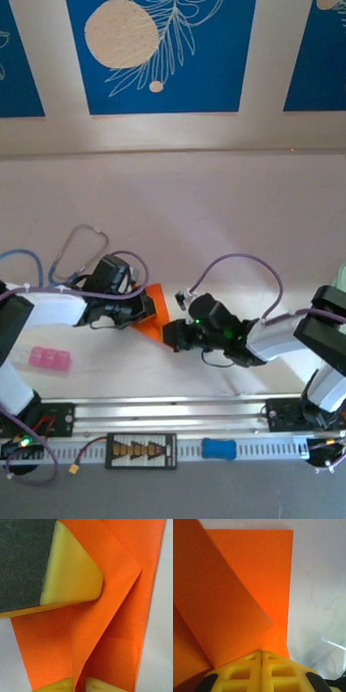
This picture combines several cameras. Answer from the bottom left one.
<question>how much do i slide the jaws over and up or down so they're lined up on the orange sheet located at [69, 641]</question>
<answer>left: 0.7 cm, up: 1.2 cm</answer>
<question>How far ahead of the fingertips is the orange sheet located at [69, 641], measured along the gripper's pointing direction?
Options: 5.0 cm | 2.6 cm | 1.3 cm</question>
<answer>2.6 cm</answer>
